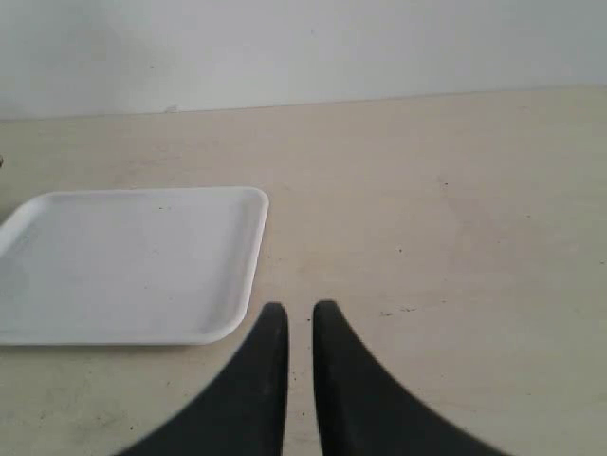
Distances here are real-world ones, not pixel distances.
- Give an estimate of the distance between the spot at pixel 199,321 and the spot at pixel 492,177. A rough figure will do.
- 31 cm or so.
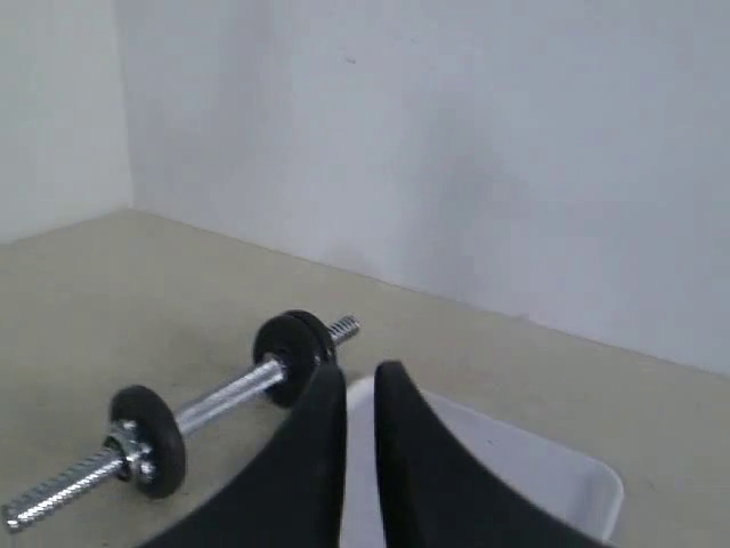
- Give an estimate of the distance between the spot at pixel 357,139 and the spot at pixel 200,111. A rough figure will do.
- 32 cm or so.
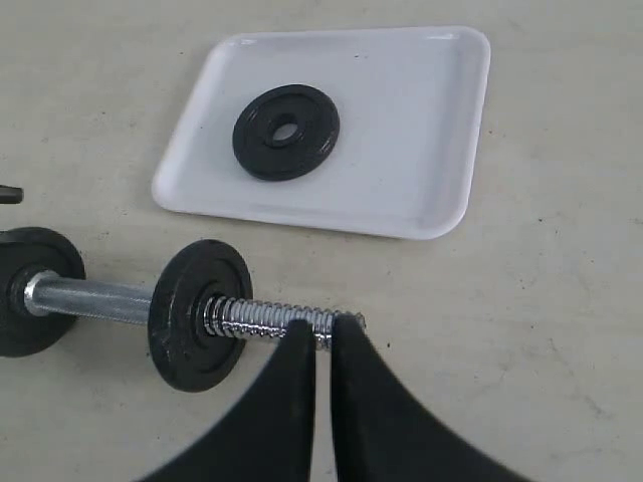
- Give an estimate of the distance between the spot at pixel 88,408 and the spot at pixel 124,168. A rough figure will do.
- 21 cm or so.
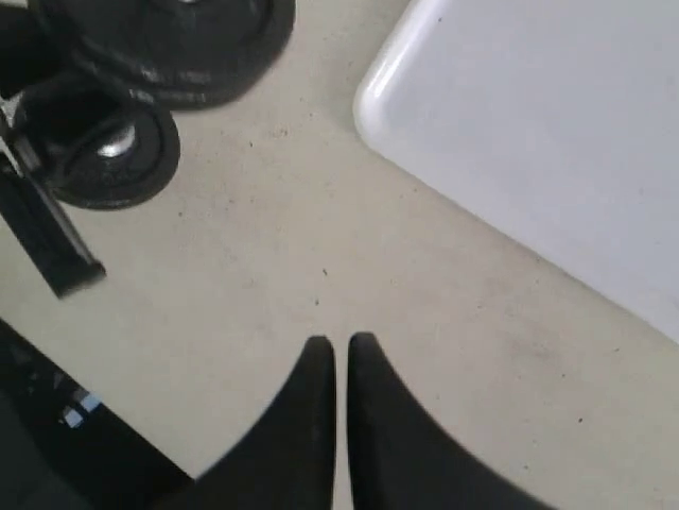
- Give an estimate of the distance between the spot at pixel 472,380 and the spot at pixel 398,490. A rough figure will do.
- 29 cm or so.
